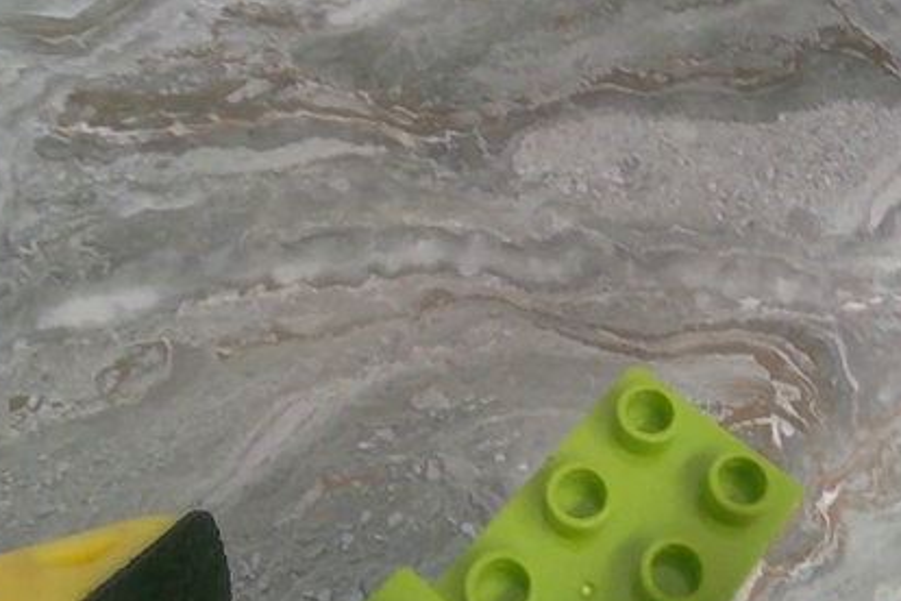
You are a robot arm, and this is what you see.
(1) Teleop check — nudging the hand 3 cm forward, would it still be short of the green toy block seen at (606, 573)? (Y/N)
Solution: N
